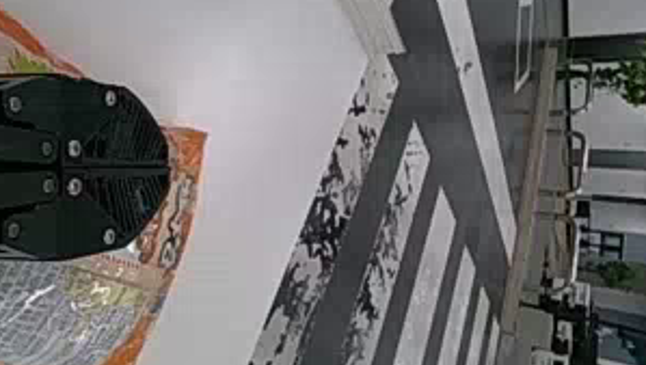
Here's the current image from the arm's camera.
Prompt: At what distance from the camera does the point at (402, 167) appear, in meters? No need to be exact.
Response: The camera is 2.73 meters from the point at (402, 167).

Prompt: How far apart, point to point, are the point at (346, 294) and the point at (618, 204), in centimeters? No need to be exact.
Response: Roughly 1373 centimeters in a straight line.

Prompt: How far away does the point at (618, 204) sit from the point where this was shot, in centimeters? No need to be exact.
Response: Looks like 1326 centimeters.

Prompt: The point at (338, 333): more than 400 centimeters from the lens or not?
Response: no

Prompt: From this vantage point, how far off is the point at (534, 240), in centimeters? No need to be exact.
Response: It's 708 centimeters away.

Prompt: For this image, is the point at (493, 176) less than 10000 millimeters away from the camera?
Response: yes

